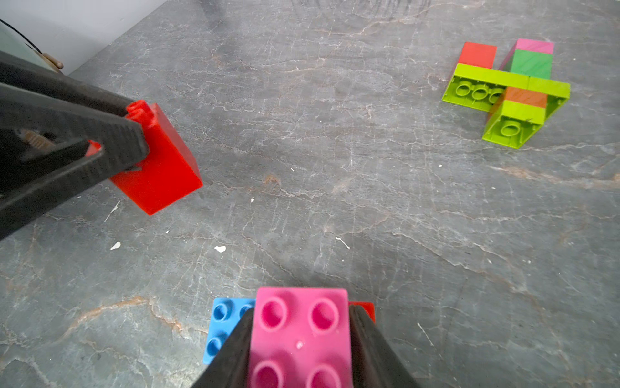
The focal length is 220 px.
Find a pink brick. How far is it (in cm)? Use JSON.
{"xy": [300, 345], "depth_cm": 6.5}
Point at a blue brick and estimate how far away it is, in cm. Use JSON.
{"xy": [229, 309], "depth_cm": 12.2}
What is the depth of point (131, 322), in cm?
18.9
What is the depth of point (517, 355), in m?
0.146
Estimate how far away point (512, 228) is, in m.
0.182
